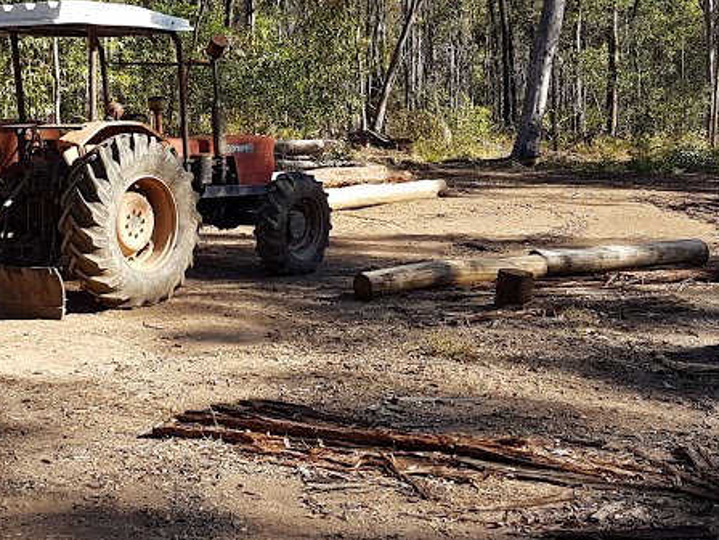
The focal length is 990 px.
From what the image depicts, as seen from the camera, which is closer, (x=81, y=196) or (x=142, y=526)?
(x=142, y=526)

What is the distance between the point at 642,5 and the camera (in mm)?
55187

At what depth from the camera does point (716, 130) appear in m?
34.6

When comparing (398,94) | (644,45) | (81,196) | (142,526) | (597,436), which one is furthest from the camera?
(644,45)

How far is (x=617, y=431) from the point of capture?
5.21 m

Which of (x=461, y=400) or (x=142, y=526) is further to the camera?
(x=461, y=400)

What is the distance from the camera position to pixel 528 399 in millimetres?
5740

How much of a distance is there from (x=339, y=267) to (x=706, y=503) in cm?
596

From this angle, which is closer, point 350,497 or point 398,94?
point 350,497

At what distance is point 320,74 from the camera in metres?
23.5

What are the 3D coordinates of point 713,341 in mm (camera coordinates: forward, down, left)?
(7117, 446, -2312)

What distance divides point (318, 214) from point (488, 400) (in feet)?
14.0

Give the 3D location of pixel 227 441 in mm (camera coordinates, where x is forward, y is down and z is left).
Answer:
(4831, 814, 646)

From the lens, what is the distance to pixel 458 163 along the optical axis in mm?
23307

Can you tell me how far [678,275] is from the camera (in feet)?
31.2

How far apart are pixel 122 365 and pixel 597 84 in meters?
53.8

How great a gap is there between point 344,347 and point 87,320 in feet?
6.41

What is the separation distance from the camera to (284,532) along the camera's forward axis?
3.90 metres

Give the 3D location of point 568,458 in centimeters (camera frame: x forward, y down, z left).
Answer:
(475, 83, -91)

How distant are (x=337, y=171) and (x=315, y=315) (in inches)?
301

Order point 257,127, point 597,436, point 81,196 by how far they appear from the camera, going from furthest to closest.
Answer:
point 257,127 → point 81,196 → point 597,436

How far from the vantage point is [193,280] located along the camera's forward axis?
9128 millimetres

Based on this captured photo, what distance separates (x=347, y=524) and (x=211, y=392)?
1802 millimetres
